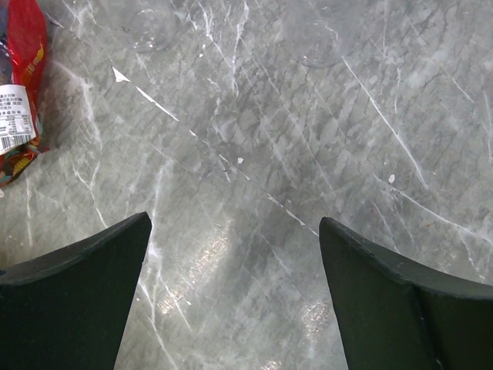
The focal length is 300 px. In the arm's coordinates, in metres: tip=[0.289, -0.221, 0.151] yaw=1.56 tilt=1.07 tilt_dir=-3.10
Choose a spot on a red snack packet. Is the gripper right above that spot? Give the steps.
Red snack packet: pixel (23, 26)
Spot straight below the gripper: (254, 233)
Error right in the picture ≈ -0.221 m
Error up in the picture ≈ 0.193 m
Picture right, in the arm's axes = (cos(yaw), sin(yaw)) = (cos(1.56), sin(1.56)) = (0.011, 1.000)
Picture up, in the arm's axes = (-sin(yaw), cos(yaw)) = (-1.000, 0.011)
Move = error right × picture right + error up × picture up = -0.221 × (0.011, 1.000) + 0.193 × (-1.000, 0.011) = (-0.195, -0.219) m
New position = tip + move = (0.289, -0.221) + (-0.195, -0.219) = (0.094, -0.440) m
Distance to move = √((-0.195)² + (-0.219)²) = 0.293 m
Lined up (within 0.02 m)? 0.293 ≥ 0.02, so no
